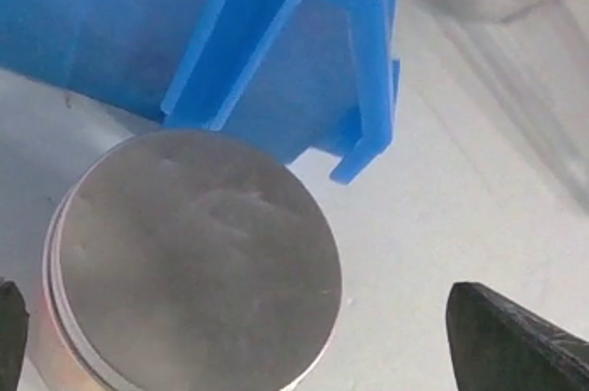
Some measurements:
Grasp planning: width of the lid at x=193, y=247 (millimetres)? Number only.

79

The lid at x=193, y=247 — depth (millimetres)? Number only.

200

